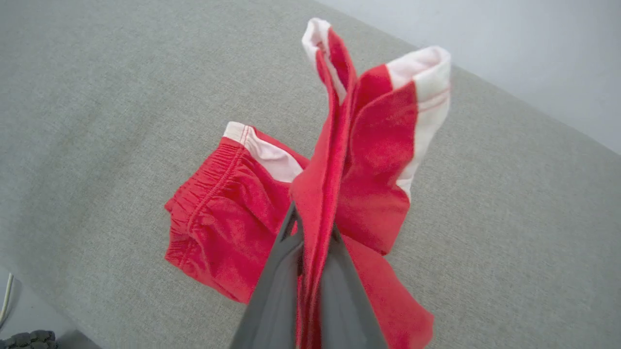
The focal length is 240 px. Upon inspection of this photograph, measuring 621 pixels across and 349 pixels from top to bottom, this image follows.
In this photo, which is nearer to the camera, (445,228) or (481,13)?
(445,228)

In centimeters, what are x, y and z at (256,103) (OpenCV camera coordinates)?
(-5.4, -7.4, 24.9)

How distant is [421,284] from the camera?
0.656 ft

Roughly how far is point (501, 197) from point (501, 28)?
323mm

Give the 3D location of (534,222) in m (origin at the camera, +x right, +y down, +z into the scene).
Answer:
(0.236, 0.051, 0.240)

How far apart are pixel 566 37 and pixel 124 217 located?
0.632m

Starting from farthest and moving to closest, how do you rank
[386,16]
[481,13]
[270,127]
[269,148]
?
[386,16]
[481,13]
[270,127]
[269,148]

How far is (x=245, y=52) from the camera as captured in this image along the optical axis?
0.919 ft

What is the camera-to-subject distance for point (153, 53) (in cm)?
26.3

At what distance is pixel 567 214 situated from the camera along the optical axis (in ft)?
0.831

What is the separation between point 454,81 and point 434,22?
0.189 metres

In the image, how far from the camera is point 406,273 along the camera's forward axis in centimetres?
20.2

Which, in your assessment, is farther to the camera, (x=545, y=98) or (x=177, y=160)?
(x=545, y=98)

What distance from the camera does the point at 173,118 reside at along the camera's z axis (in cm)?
23.2

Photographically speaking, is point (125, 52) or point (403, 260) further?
point (125, 52)

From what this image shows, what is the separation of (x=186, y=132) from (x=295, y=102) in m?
0.113

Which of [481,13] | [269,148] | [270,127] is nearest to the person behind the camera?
[269,148]

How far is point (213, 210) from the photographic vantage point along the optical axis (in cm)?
16.4

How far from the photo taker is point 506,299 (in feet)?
0.670

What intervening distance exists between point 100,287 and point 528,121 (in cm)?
50.9

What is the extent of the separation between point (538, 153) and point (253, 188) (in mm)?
345

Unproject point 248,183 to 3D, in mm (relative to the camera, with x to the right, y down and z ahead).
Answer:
(-44, 7, 177)

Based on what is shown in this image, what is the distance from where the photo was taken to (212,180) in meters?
0.174
